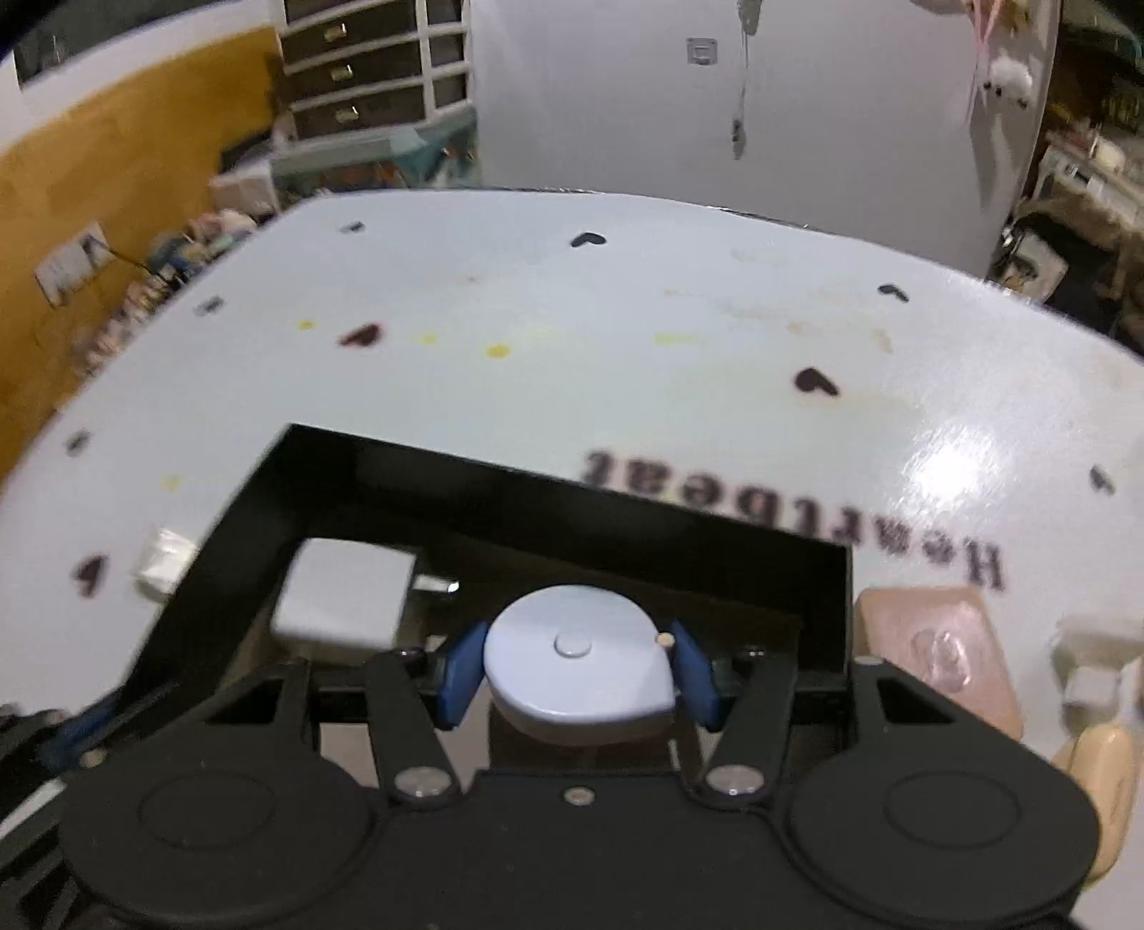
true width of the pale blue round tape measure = 4.3 cm
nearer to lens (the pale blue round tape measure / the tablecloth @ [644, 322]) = The pale blue round tape measure
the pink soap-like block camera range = 15.7 cm
